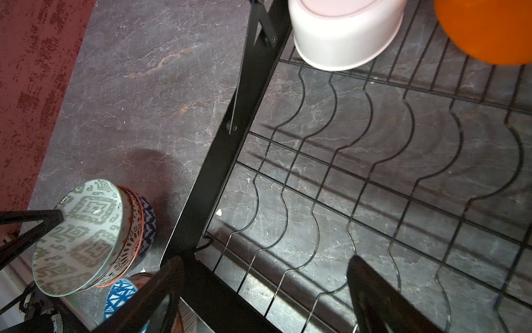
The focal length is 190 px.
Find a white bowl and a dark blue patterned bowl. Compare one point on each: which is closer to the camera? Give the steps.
White bowl: at (343, 34), depth: about 15.7 cm
Dark blue patterned bowl: at (149, 225), depth: about 25.1 cm
Depths: 15.7 < 25.1
Answer: white bowl
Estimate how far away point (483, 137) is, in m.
0.166
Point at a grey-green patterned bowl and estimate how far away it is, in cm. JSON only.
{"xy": [83, 234], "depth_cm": 25.0}
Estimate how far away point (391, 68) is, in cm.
20.1
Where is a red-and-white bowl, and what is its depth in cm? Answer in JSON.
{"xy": [131, 239], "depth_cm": 22.4}
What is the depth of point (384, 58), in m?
0.205
